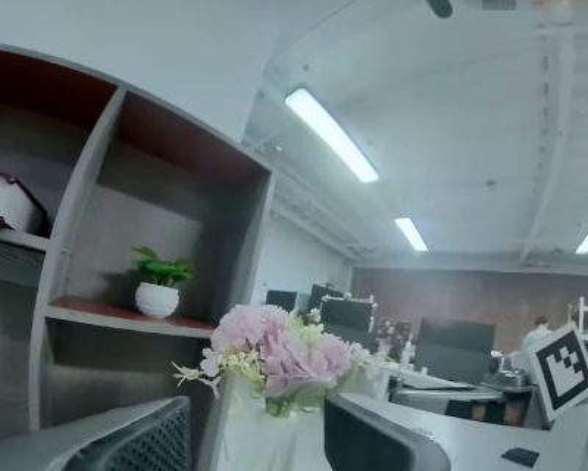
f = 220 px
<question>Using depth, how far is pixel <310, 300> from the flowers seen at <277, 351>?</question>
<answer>381.4 centimetres</answer>
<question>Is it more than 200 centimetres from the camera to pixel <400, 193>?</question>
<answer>Yes</answer>
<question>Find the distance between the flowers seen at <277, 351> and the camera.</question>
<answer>17.1 centimetres</answer>
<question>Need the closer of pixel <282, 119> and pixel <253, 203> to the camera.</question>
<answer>Pixel <253, 203></answer>
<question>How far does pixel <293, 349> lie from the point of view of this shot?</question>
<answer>18.0 centimetres</answer>
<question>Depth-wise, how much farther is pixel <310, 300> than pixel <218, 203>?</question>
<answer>338.1 centimetres</answer>
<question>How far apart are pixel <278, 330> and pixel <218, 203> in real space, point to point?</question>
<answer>32.5 centimetres</answer>
